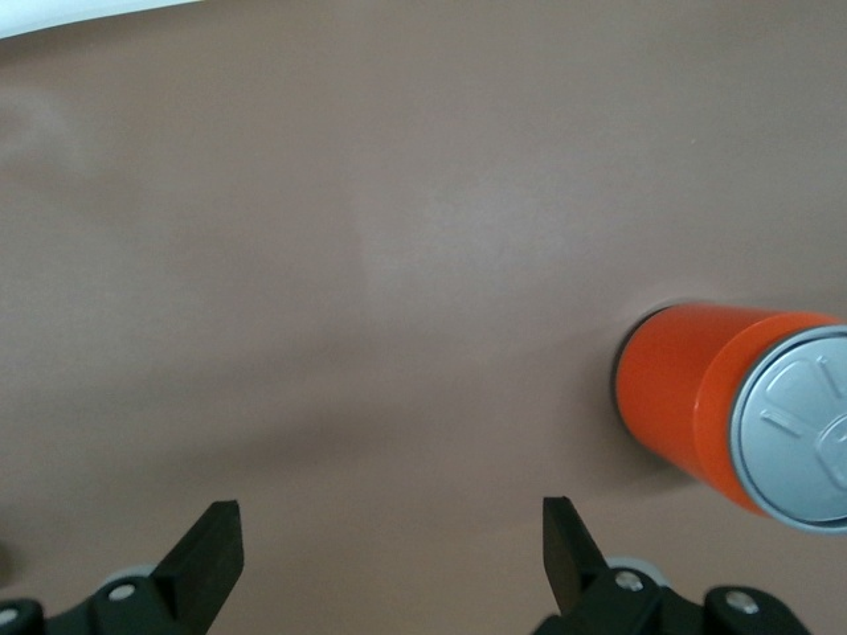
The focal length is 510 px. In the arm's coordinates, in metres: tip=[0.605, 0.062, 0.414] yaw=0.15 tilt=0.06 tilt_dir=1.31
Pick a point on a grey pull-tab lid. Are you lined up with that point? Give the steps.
Grey pull-tab lid: at (789, 413)
Going straight down, the gripper lands at: (404, 351)
Offset right in the picture ≈ 0.295 m
Offset up in the picture ≈ -0.029 m
Picture right, in the arm's axes = (cos(yaw), sin(yaw)) = (cos(0.15), sin(0.15)) = (0.989, 0.149)
Picture up, in the arm's axes = (-sin(yaw), cos(yaw)) = (-0.149, 0.989)
Move = offset right · picture right + offset up · picture up = 0.295 · (0.989, 0.149) + (-0.029) · (-0.149, 0.989) = (0.296, 0.015) m
Target = tip + move = (0.605, 0.062) + (0.296, 0.015) = (0.901, 0.077) m
Distance to move = √(0.296² + 0.015²) = 0.296 m
Lined up (within 0.02 m)? 0.296 ≥ 0.02, so no
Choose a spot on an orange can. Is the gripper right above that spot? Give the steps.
Orange can: at (733, 390)
Going straight down, the gripper lands at: (404, 351)
Offset right in the picture ≈ 0.257 m
Offset up in the picture ≈ -0.013 m
Picture right, in the arm's axes = (cos(yaw), sin(yaw)) = (cos(0.15), sin(0.15)) = (0.989, 0.149)
Picture up, in the arm's axes = (-sin(yaw), cos(yaw)) = (-0.149, 0.989)
Move = offset right · picture right + offset up · picture up = 0.257 · (0.989, 0.149) + (-0.013) · (-0.149, 0.989) = (0.256, 0.025) m
Target = tip + move = (0.605, 0.062) + (0.256, 0.025) = (0.861, 0.087) m
Distance to move = √(0.256² + 0.025²) = 0.257 m
Lined up (within 0.02 m)? 0.257 ≥ 0.02, so no
